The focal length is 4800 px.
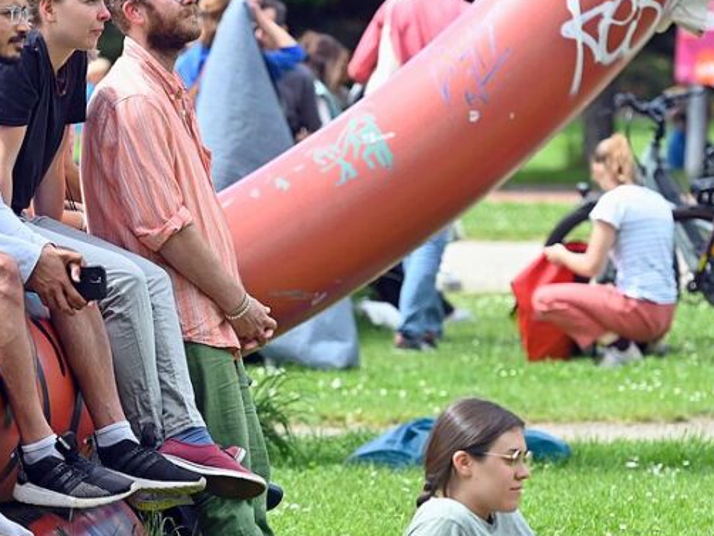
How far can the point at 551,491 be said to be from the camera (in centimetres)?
1853

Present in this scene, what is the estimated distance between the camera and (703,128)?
169 feet

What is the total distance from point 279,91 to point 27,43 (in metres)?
14.7

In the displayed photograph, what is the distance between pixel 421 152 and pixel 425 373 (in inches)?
327

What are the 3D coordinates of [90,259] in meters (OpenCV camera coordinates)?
(-0.74, -0.02, 13.37)

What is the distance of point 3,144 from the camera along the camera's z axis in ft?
45.3

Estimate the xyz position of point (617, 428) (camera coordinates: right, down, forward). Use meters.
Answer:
(1.22, 0.75, 22.46)

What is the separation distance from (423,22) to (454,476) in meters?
15.4

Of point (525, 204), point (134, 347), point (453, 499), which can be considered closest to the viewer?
point (453, 499)

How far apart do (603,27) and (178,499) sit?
5332 mm

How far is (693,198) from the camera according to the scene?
103ft

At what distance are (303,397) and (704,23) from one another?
563 cm

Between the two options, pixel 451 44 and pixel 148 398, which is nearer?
pixel 148 398

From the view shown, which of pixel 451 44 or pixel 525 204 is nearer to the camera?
pixel 451 44

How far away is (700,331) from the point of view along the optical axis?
99.5 ft

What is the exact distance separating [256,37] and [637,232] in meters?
2.33

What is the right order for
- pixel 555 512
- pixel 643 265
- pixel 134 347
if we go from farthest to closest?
pixel 643 265, pixel 555 512, pixel 134 347

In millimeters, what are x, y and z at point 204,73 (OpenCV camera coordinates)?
(-811, -1033, 25455)

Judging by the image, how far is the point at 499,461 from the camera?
1045 cm

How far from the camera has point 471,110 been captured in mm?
17833

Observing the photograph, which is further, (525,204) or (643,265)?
(525,204)

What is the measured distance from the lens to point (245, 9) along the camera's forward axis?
25.0 meters

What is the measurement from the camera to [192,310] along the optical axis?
1398 centimetres
